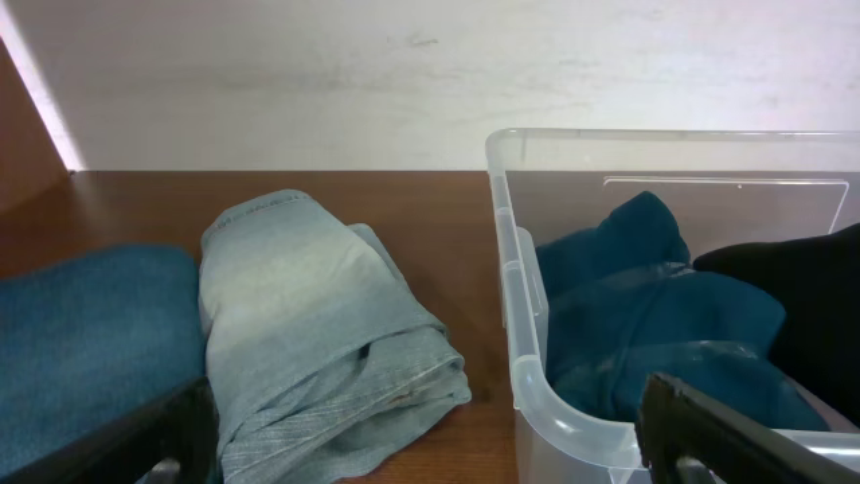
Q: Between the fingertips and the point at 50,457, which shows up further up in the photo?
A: the fingertips
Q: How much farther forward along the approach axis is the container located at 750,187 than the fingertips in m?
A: 0.268 meters
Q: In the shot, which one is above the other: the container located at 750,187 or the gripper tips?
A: the container located at 750,187
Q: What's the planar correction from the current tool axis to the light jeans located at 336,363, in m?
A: left: 0.056 meters, down: 0.107 meters
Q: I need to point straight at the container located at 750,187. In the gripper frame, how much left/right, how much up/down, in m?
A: right: 0.261 meters, down: 0.043 meters
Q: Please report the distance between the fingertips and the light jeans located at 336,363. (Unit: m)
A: 0.178 meters
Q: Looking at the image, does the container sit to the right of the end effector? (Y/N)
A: Y
